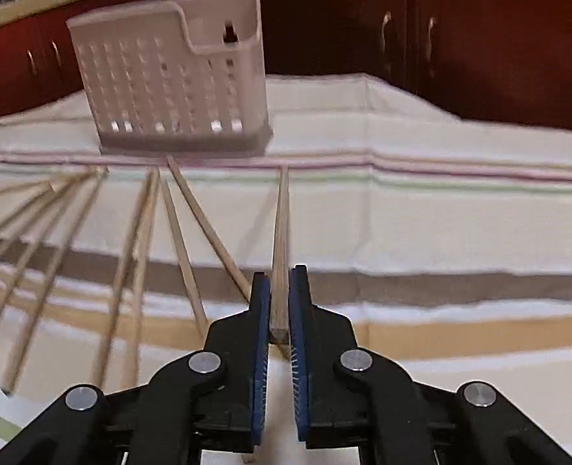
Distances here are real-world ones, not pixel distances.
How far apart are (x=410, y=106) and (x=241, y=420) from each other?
490 mm

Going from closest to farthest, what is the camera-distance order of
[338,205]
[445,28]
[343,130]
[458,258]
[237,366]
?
1. [237,366]
2. [458,258]
3. [338,205]
4. [343,130]
5. [445,28]

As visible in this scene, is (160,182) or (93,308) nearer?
(93,308)

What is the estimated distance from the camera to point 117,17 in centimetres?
28.1

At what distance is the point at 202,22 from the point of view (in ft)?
1.088

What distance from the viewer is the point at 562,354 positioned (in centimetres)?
17.5

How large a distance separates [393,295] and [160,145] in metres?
0.259

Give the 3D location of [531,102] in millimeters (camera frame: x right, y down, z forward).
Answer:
(387, -191, 513)

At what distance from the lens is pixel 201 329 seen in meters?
0.215

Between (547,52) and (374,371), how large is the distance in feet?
1.967

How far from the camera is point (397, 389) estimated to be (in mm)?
69

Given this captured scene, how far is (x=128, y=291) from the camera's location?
239 mm

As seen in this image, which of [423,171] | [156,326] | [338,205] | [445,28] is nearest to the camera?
[156,326]

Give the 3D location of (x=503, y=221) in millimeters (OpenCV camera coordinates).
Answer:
(161, -4, 264)

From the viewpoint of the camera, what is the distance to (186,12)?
1.076 feet

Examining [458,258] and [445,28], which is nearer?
[458,258]

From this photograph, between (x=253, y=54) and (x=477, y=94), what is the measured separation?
1.435ft

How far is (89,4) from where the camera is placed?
775 mm

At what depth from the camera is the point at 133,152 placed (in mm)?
377

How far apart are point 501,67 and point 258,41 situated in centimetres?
42.6

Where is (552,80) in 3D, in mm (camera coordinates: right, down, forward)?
(406, -215, 469)

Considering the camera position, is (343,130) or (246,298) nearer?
(246,298)

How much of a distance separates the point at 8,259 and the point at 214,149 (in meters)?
0.210
